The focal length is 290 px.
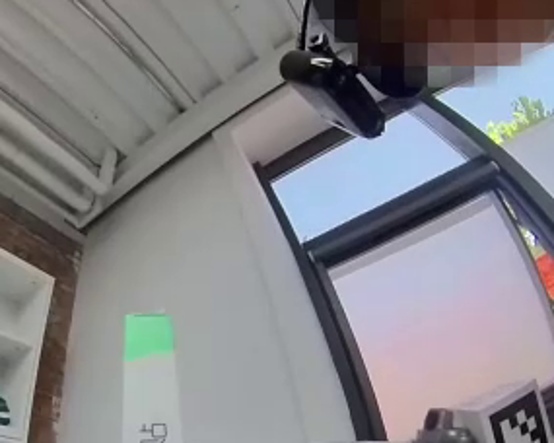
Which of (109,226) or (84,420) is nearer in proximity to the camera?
(84,420)

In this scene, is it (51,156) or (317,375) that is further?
(51,156)

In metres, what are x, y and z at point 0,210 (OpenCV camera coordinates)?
(-1.472, -0.157, 1.169)

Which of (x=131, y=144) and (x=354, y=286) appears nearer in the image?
(x=354, y=286)

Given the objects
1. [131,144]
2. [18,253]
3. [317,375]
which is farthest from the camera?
[131,144]

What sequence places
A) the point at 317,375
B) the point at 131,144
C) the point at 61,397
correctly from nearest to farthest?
1. the point at 317,375
2. the point at 61,397
3. the point at 131,144

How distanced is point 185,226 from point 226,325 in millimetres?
600

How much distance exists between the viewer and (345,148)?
1802 millimetres

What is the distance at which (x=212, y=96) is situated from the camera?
1.777m

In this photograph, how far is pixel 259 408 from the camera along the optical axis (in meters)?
0.715

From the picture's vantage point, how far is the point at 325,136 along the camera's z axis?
1.866 m

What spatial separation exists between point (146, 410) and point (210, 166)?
5.203 feet

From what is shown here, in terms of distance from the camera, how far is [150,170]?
5.686ft

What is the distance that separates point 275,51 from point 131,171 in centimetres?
112.5

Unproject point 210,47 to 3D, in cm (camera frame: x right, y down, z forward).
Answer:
(-30.4, -101.3, 165.2)

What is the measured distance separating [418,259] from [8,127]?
1912 millimetres

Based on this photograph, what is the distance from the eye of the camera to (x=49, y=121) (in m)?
1.480

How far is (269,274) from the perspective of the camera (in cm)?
99.1

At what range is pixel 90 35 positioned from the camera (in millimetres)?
1333

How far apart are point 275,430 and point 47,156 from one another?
1.569 meters

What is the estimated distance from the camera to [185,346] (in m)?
0.922

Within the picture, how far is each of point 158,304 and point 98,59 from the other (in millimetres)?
1422

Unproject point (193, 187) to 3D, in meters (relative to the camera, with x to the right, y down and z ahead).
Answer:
(-0.423, -0.190, 1.541)
